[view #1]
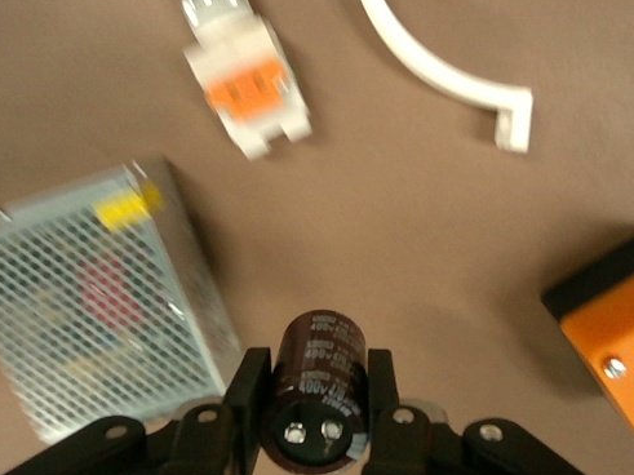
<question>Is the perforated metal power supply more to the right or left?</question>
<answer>left</answer>
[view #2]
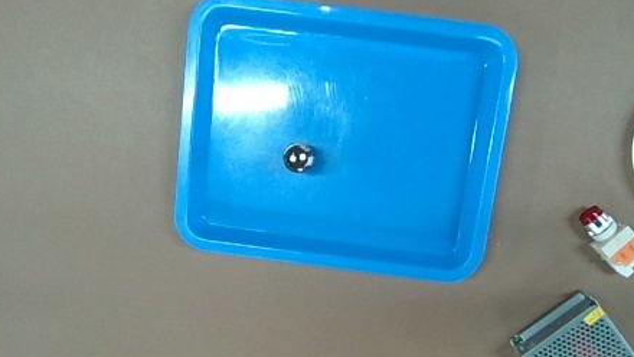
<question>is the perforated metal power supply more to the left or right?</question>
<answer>right</answer>
